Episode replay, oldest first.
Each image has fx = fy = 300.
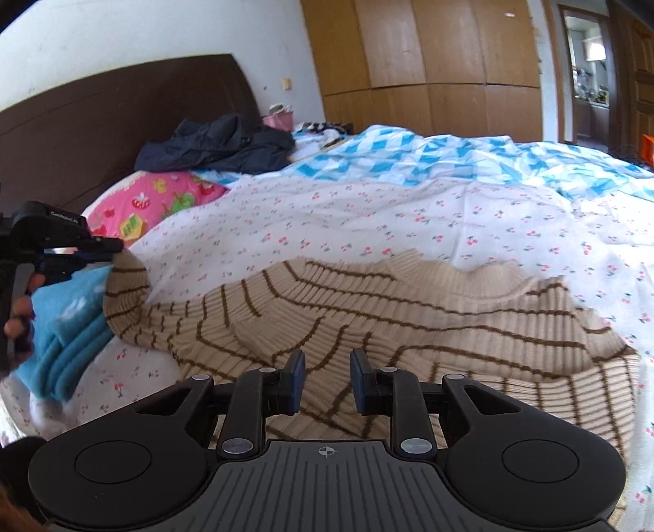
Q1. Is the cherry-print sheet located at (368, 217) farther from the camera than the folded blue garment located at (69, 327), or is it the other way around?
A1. The cherry-print sheet

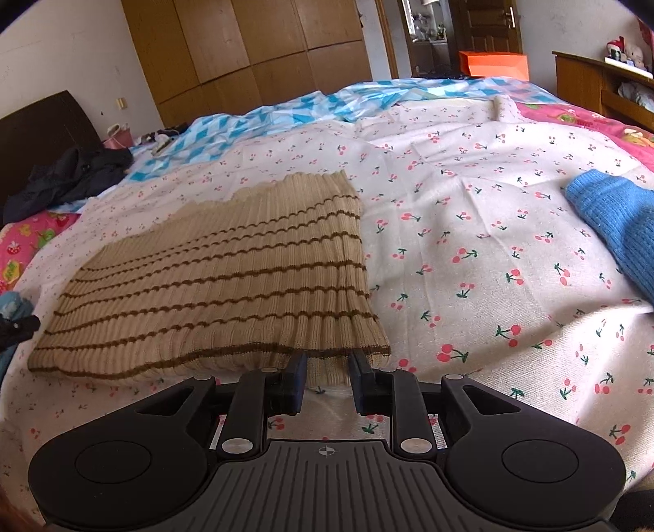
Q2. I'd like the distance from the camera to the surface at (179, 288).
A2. 23.5 centimetres

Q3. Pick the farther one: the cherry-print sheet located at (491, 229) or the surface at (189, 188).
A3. The surface at (189, 188)

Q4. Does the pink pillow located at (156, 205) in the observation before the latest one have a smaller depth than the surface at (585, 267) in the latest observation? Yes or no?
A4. No

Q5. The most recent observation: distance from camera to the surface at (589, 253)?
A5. 17.4 centimetres

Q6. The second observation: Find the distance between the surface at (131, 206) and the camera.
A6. 52.6 centimetres

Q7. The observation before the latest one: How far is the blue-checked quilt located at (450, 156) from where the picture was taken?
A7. 69.4 centimetres

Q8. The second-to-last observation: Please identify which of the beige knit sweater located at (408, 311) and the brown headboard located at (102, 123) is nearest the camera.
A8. The beige knit sweater

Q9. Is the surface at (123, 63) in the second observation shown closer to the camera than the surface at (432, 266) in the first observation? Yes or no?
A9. No

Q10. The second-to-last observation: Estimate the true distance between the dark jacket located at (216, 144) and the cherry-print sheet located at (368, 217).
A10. 56.9 centimetres

